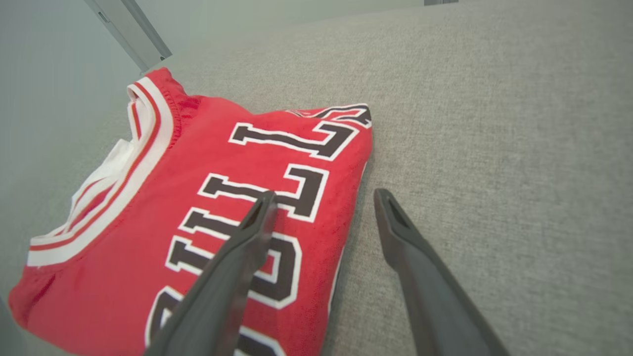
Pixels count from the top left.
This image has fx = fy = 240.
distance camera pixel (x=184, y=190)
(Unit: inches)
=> 4.9
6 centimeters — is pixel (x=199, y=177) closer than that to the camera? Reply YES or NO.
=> NO
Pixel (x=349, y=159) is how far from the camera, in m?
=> 0.119
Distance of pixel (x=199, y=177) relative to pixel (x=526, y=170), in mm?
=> 161
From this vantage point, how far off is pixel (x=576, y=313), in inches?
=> 3.1
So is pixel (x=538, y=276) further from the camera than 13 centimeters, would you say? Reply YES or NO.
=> NO
